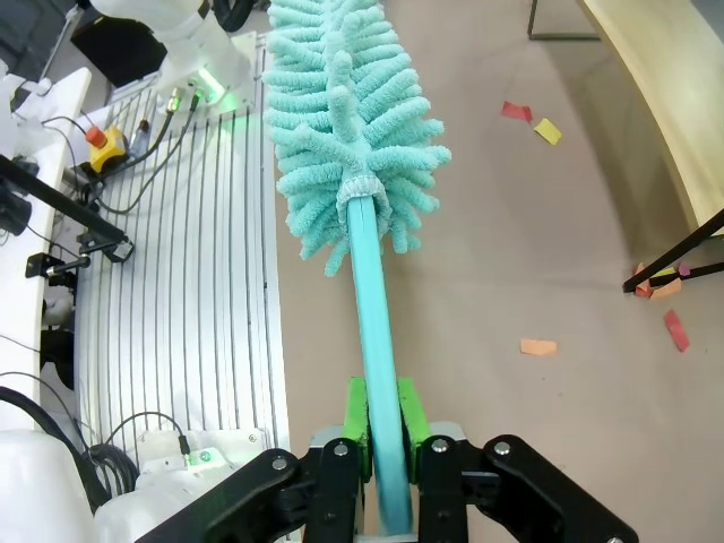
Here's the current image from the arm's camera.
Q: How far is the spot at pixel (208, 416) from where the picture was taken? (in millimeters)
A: 529 mm
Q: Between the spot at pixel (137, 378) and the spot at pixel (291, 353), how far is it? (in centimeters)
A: 29.2 cm
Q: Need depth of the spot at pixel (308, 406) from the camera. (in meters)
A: 0.445 m
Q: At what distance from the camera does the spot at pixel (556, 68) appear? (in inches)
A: 17.6 in
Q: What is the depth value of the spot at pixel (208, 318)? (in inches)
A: 22.0 in
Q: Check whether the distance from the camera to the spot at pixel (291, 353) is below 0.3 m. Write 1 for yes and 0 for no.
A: 0
